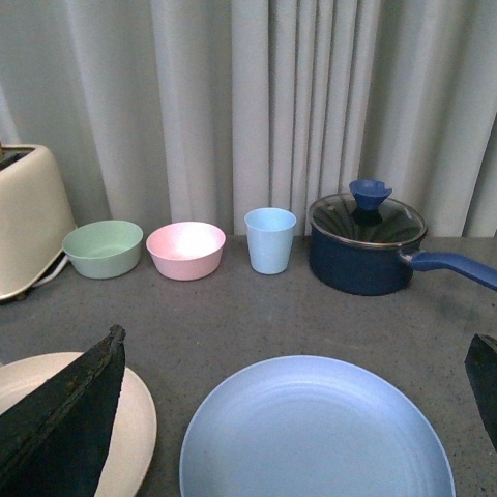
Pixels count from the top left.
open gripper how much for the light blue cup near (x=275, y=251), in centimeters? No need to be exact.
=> 6
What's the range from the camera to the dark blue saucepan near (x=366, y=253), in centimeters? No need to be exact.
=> 54
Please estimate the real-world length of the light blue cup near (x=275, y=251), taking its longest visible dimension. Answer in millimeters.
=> 102
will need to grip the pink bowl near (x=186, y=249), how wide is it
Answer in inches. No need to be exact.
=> 4
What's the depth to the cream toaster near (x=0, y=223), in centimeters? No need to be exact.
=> 50
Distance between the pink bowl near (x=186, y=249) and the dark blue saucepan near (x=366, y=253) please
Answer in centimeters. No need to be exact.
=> 28
